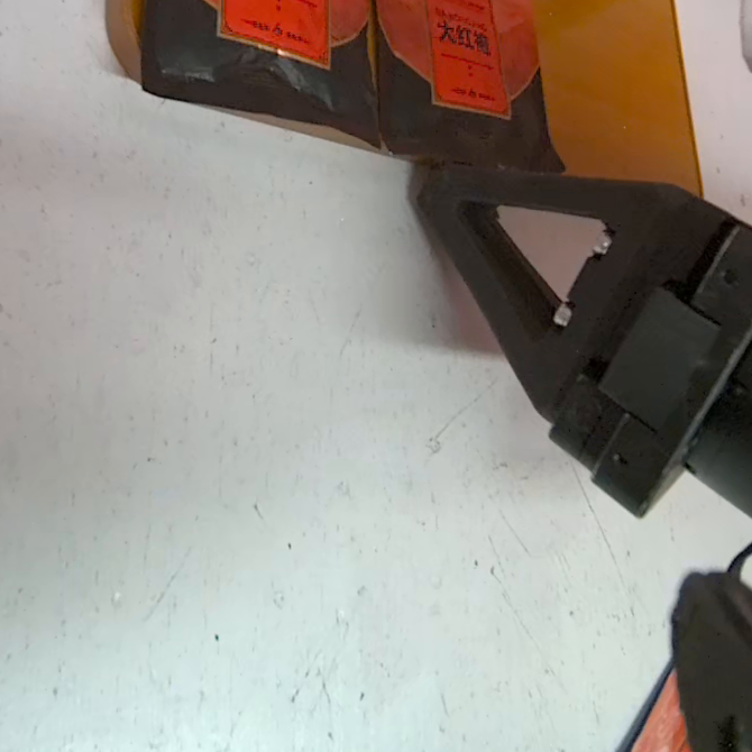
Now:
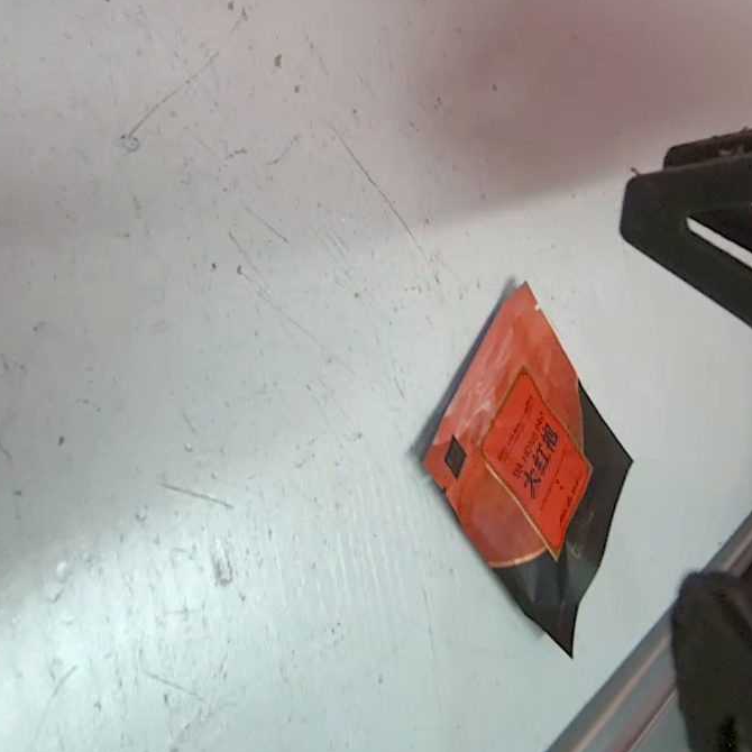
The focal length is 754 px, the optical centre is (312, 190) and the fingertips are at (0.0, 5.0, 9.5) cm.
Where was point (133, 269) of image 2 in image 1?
[424, 554]
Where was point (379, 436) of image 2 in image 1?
out of view
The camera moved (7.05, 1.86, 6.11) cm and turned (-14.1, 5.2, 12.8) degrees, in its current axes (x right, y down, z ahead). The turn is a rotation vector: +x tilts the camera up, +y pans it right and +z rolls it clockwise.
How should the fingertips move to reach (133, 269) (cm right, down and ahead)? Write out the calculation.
In image 1: (424, 554)
Lens distortion: small
Corrected for the turn = (424, 554) rotated by (14.1, -5.2, -12.8) degrees = (400, 321)
Shift in x = 400 - 133 = 267 px
Pixels from centre = 400 - 312 = 88 px
Depth = (focal length * move right - pixels from centre * move ahead) / shift = (754 * 7.05 - 88 * 6.11) / 267 = (5315.7 - 537.68) / 267 = 4778.02 / 267 = 17.9 cm
Right of the camera = (x - centre x) * depth / focal length = (133 - 312) * 17.9 / 754 = -4.2 cm
Down from the camera = (y - centre y) * depth / focal length = (269 - 190) * 17.9 / 754 = 1.9 cm
From the fingertips = (right, down, depth) - fingertips = (-4.2, 1.9, 17.9) - (0.0, 5.0, 9.5) = (-4.2, -3.1, 8.4) cm
Between the fingers? no
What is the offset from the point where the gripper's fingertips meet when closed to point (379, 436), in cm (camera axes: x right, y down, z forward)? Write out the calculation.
In image 1: out of view, so can't triangulate
Depth by eye: about 22.0 cm
Right of the camera: about 2.0 cm
Down from the camera: about 6.7 cm
From the fingertips = (right, down, depth) - fingertips = (2.0, 6.7, 22.0) - (0.0, 5.0, 9.5) = (2.0, 1.7, 12.5) cm
Between the fingers? no
